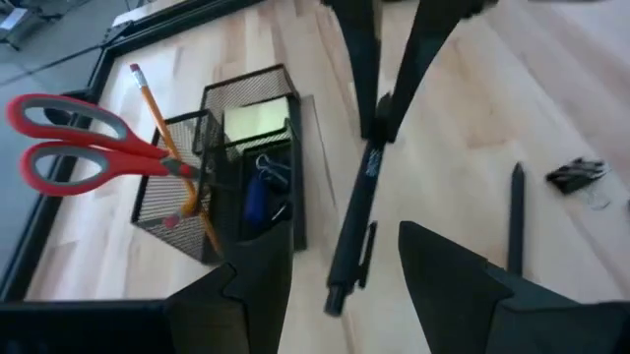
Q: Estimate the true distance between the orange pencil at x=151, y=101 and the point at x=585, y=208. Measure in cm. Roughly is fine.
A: The distance is about 36 centimetres.
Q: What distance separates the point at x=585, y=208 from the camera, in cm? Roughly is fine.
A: It's 24 centimetres away.
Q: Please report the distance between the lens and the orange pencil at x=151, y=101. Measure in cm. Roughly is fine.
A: 27 centimetres.
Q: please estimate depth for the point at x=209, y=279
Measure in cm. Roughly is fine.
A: Maybe 7 centimetres.
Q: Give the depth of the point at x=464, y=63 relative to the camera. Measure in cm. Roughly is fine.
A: Roughly 35 centimetres from the viewpoint.
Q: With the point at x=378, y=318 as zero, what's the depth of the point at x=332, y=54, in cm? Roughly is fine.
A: About 19 centimetres further away.
